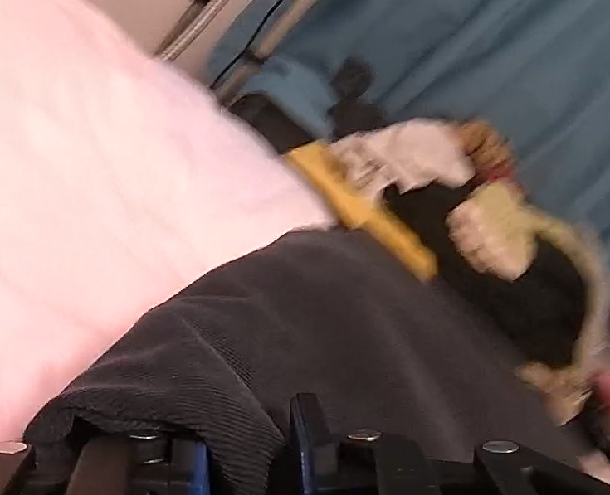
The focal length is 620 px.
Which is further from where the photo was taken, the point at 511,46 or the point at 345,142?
the point at 511,46

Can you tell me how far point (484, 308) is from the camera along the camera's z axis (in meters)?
1.01

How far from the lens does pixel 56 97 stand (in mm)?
327

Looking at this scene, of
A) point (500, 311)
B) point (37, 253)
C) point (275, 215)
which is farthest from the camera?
point (500, 311)

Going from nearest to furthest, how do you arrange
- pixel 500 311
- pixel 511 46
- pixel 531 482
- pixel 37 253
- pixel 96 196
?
pixel 531 482, pixel 37 253, pixel 96 196, pixel 500 311, pixel 511 46

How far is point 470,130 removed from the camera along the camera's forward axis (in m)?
1.30

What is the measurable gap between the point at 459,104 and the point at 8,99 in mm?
1253

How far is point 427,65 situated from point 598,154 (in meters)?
0.49

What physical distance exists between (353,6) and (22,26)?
1.08 meters

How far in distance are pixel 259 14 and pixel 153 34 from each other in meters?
0.43

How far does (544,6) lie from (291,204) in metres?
1.14

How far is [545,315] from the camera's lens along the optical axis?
1.07 metres

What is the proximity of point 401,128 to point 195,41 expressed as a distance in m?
0.46

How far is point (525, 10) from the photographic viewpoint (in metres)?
1.29

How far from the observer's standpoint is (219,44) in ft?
3.89

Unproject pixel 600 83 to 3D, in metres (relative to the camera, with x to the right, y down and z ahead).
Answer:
(0.715, -0.394, 1.356)

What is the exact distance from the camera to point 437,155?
1.16m

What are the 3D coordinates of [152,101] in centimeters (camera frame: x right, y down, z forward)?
(-9.7, -9.4, 38.8)

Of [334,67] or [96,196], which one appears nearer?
[96,196]

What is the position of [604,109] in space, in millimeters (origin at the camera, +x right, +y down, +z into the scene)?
(729, -335, 1371)

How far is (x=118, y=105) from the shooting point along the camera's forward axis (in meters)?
0.36

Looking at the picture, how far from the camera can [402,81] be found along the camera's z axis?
1.41 m
